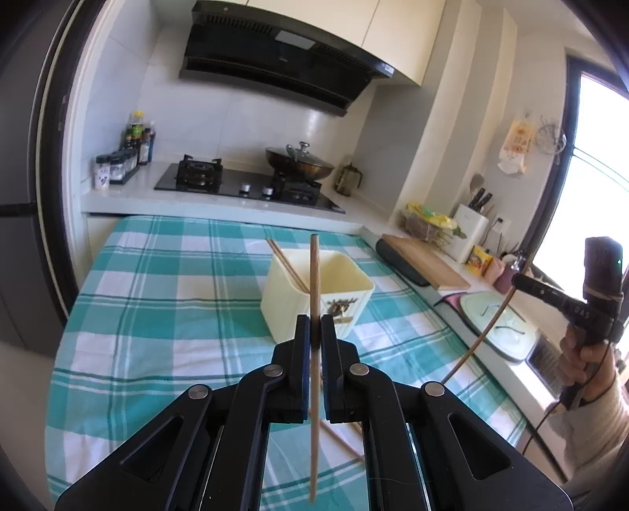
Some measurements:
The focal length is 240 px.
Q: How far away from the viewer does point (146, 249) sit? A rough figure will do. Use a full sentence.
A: In this image, the depth of point (146, 249) is roughly 48 cm.
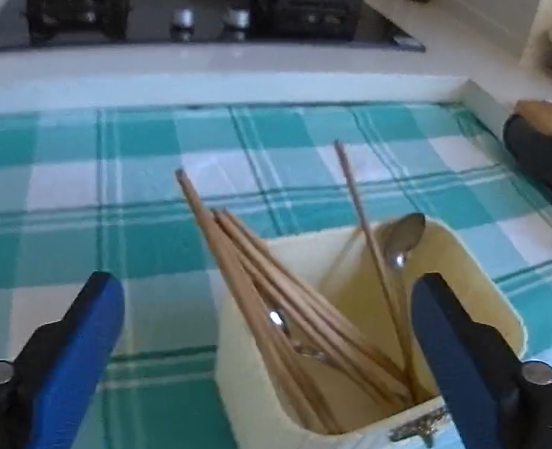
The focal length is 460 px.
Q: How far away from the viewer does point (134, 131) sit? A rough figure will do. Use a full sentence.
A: In this image, the depth of point (134, 131) is roughly 53 cm.
